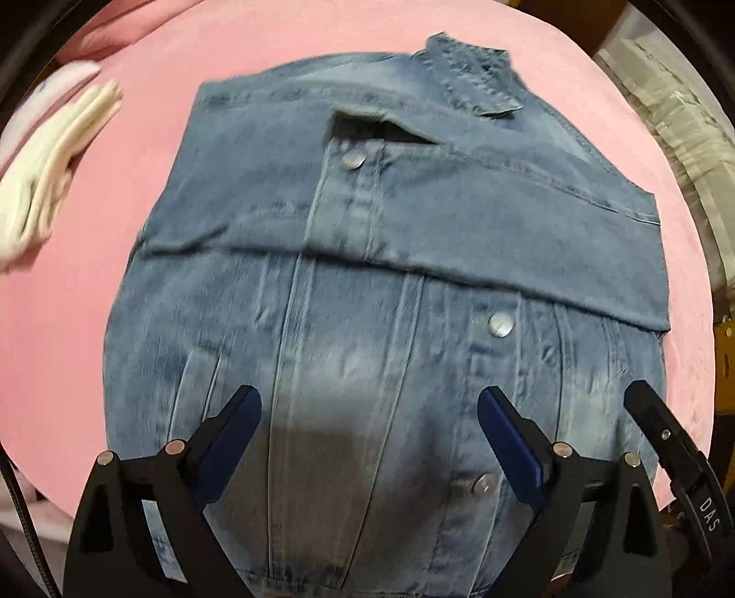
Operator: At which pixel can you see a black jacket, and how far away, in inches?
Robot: black jacket not found
